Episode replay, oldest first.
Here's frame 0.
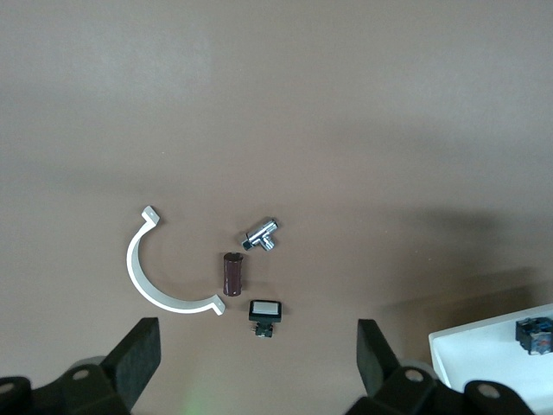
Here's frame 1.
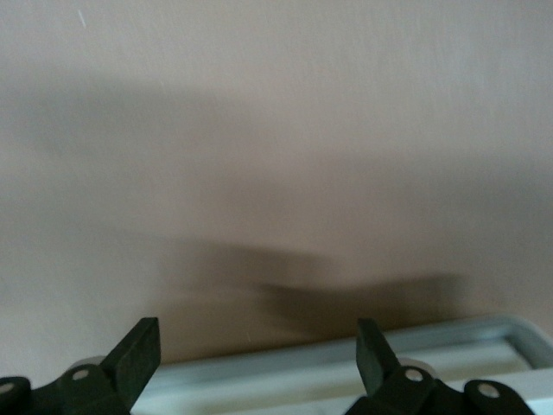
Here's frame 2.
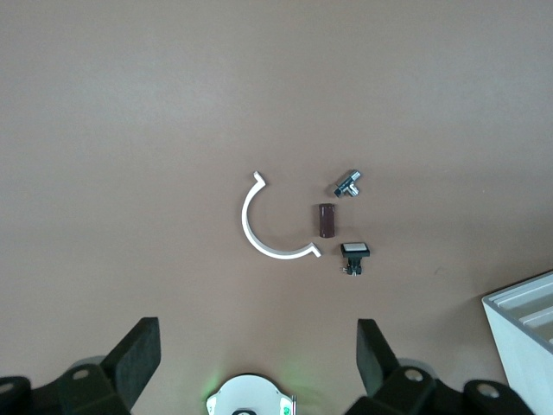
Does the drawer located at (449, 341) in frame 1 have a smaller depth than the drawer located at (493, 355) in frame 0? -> yes
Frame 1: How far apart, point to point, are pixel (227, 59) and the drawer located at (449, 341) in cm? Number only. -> 20.6
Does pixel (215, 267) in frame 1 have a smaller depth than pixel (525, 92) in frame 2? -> yes
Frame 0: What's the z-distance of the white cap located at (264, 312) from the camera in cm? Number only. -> 51.9
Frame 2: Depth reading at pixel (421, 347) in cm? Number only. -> 71.5
